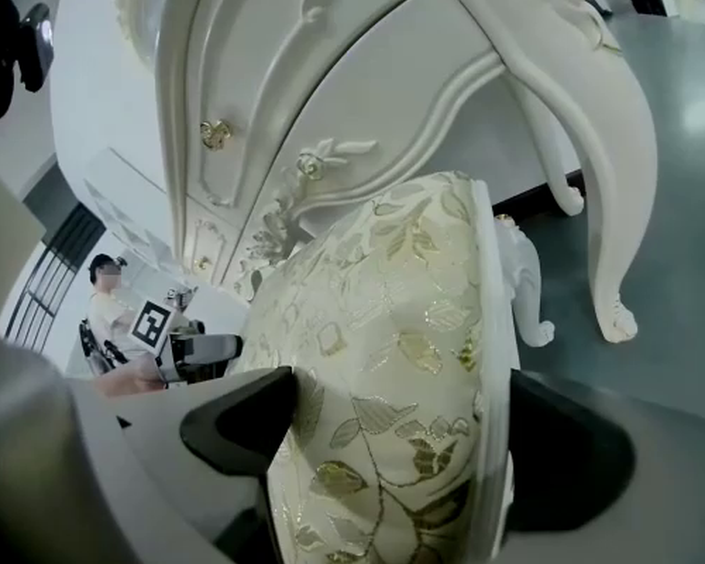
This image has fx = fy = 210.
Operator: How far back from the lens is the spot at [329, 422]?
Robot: Approx. 72 millimetres.
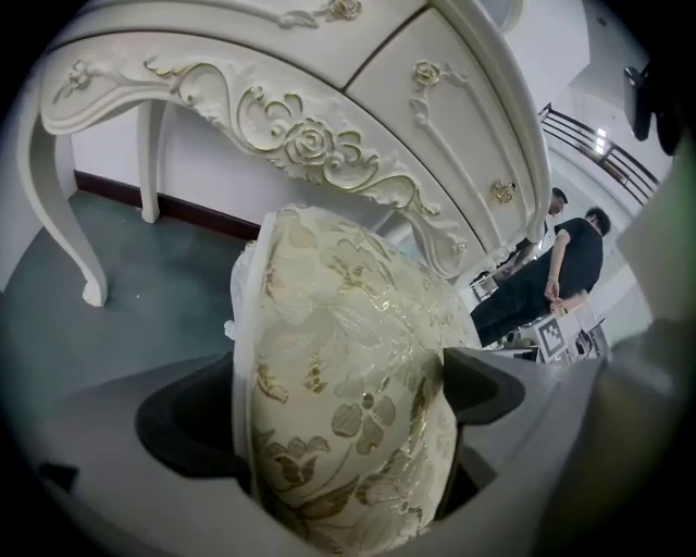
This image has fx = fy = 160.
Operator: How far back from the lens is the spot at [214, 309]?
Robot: Approx. 417 millimetres.
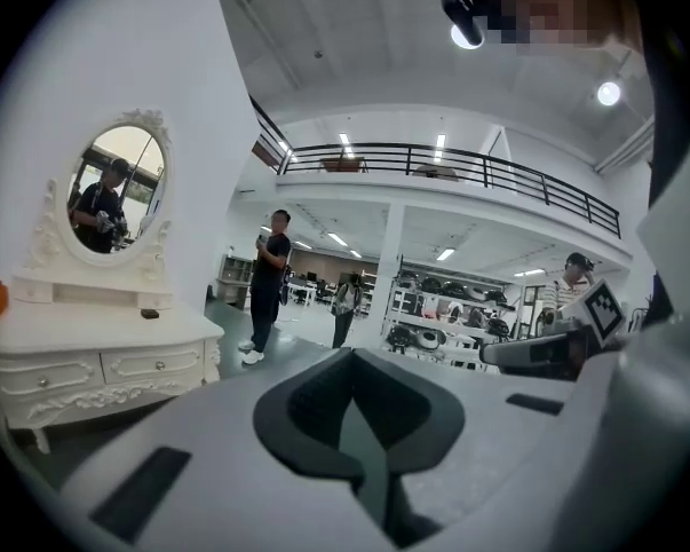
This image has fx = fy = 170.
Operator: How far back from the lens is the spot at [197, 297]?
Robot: Approx. 858 millimetres.
